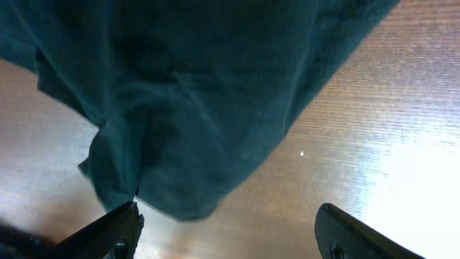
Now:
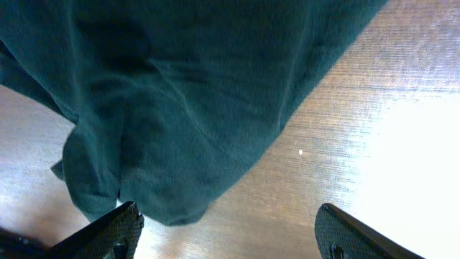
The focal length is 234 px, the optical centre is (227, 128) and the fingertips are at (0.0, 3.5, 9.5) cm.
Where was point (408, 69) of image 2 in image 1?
[392, 83]
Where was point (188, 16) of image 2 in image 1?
[207, 37]
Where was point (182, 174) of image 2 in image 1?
[195, 173]
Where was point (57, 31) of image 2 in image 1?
[93, 47]
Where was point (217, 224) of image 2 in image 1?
[224, 222]
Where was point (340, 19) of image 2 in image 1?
[334, 42]
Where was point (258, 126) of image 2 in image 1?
[266, 131]
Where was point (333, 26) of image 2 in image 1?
[329, 48]
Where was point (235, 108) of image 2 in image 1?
[246, 115]
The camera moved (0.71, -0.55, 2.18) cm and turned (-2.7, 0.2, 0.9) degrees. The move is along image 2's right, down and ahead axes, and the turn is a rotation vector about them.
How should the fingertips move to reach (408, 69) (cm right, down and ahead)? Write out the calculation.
Same point in image 1: (392, 83)
Lens distortion: small
Corrected for the turn = (392, 83) rotated by (2.7, -0.2, -0.9) degrees = (392, 69)
Shift in x = 392 − 408 = -16 px
Pixels from centre = 392 − 227 = 165 px
Depth = (focal length × move right − pixels from centre × move ahead) / shift = (234 × 0.71 − 165 × 2.18) / (-16) = (166.14 − 359.7) / (-16) = -193.56 / (-16) = 12.1 cm
Right of the camera = (x − centre x) × depth / focal length = (408 − 227) × 12.1 / 234 = 9.4 cm
Down from the camera = (y − centre y) × depth / focal length = (69 − 128) × 12.1 / 234 = -3.1 cm
Offset = (right, down, depth) − fingertips = (9.4, -3.1, 12.1) − (0.0, 3.5, 9.5) = (9.4, -6.6, 2.6) cm
Between the fingers? no
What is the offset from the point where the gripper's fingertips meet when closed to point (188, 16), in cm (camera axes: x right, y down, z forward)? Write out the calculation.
Same point in image 1: (207, 37)
Lens distortion: small
Corrected for the turn = (207, 37) rotated by (2.7, -0.2, -0.9) degrees = (204, 24)
Shift in x = 204 − 188 = 16 px
Pixels from centre = 204 − 227 = -23 px
Depth = (focal length × move right − pixels from centre × move ahead) / shift = (234 × 0.71 − (-23) × 2.18) / 16 = (166.14 − (-50.14)) / 16 = 216.28 / 16 = 13.5 cm
Right of the camera = (x − centre x) × depth / focal length = (188 − 227) × 13.5 / 234 = -2.2 cm
Down from the camera = (y − centre y) × depth / focal length = (16 − 128) × 13.5 / 234 = -6.5 cm
Offset = (right, down, depth) − fingertips = (-2.2, -6.5, 13.5) − (0.0, 3.5, 9.5) = (-2.2, -10.0, 4.0) cm
Between the fingers? no
